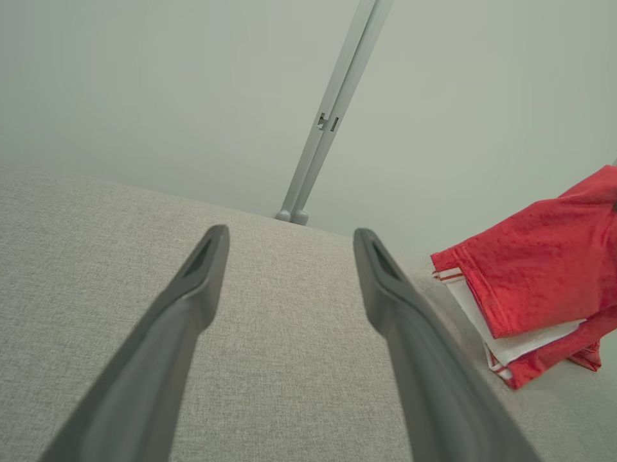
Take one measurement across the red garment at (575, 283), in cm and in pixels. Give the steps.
True size ≈ 14.6 cm
Endpoints: (534, 203), (602, 335)
Size in pixels = √((602 − 534)² + (335 − 203)²) = 148 px
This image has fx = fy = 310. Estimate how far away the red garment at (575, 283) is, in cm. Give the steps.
Depth = focal length × true size / size in pixels = 310 × 14.6 / 148 = 30.6 cm
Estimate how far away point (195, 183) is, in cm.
71.6
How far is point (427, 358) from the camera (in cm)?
6.3
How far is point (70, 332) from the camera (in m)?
0.21
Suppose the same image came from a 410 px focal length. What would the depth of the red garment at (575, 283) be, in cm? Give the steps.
Depth = focal length × true size / size in pixels = 410 × 14.6 / 148 = 40.4 cm
